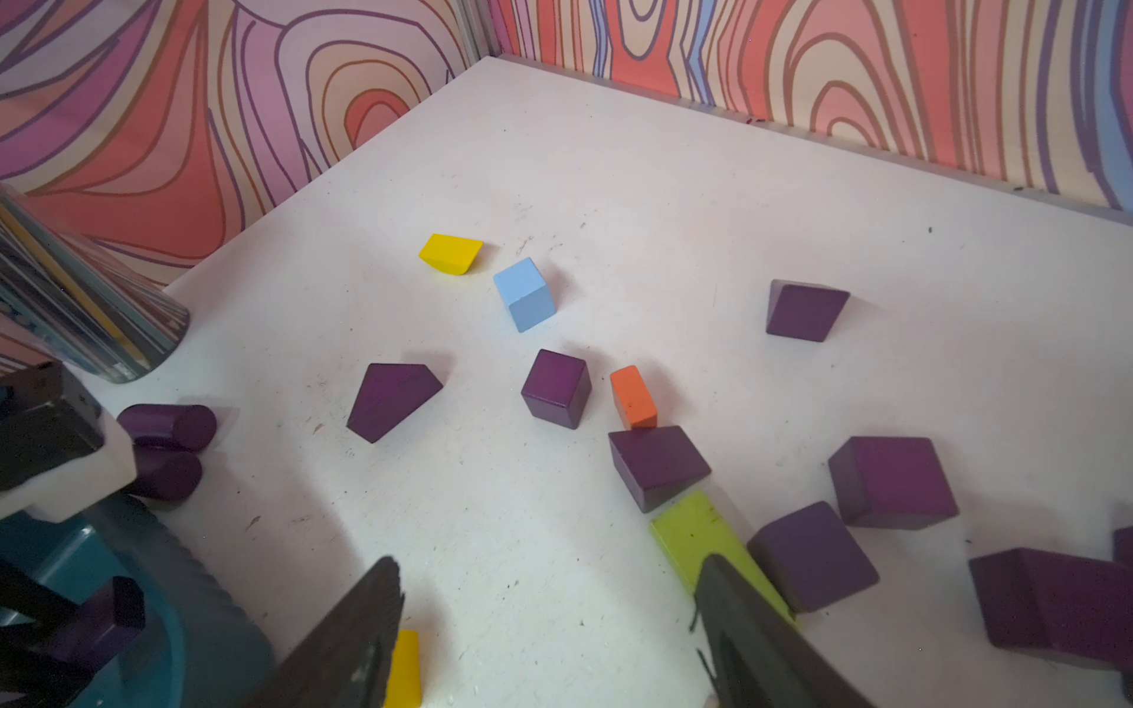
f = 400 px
(1) Is the wedge narrower than a width of 1.1 inches?
Solution: No
(2) which direction does the wedge have to move sideways to be centered in the pic?
Solution: Right
